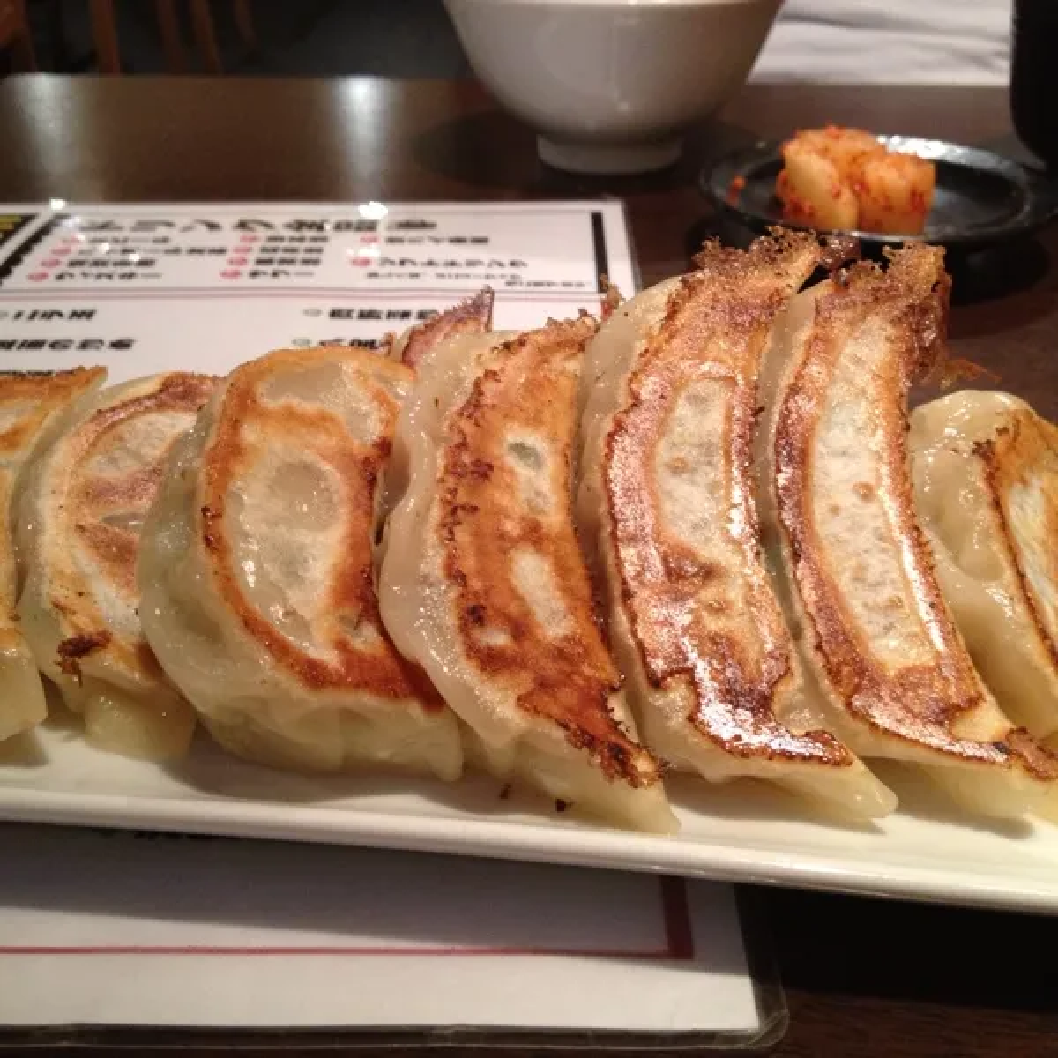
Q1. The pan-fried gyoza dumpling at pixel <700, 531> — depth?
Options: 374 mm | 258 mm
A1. 258 mm

